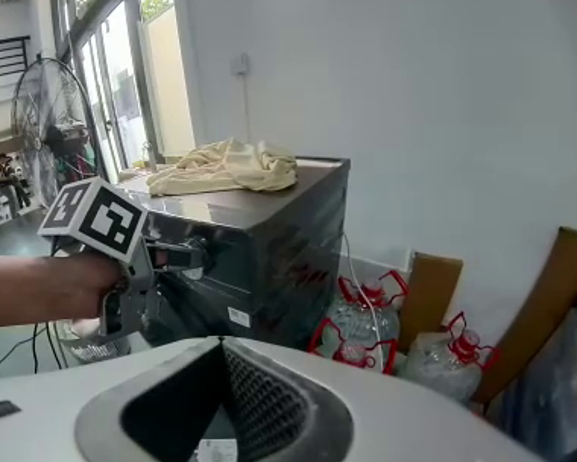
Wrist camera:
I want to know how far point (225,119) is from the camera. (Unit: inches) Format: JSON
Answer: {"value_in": 41.9}
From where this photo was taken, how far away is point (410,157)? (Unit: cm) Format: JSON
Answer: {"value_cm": 80.2}
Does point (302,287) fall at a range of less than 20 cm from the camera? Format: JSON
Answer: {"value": false}
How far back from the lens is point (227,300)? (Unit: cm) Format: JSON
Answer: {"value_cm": 34.9}
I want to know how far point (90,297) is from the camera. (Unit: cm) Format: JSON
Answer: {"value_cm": 16.2}
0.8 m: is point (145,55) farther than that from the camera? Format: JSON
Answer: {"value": true}
